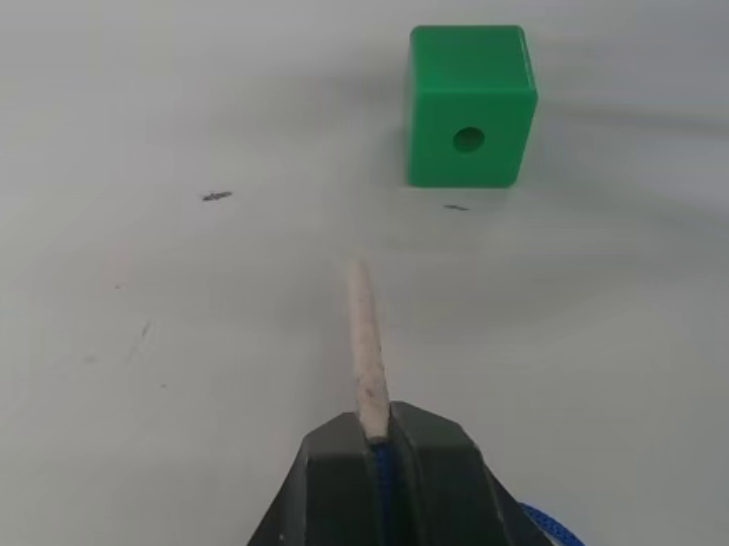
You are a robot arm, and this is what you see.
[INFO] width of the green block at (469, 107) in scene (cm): 3.0
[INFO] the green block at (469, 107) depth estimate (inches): 6.1
